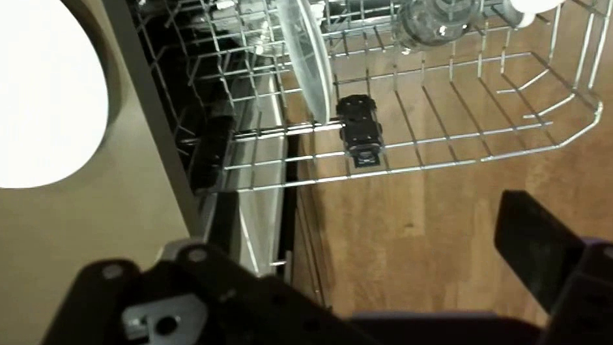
Query: Compare point column 14, row 19 with point column 58, row 315: which one is closer to the camera? Use a full sentence.
Result: Comparing how far point column 14, row 19 and point column 58, row 315 are from the camera, the nearer is point column 58, row 315.
Query: What's the range from the camera to point column 202, row 242? Use a full sentence.
Result: The distance between the lens and point column 202, row 242 is 12 centimetres.
Query: Compute the depth of point column 210, row 154 in camera coordinates. Use a full sentence.
Result: The range from the camera to point column 210, row 154 is 68 centimetres.
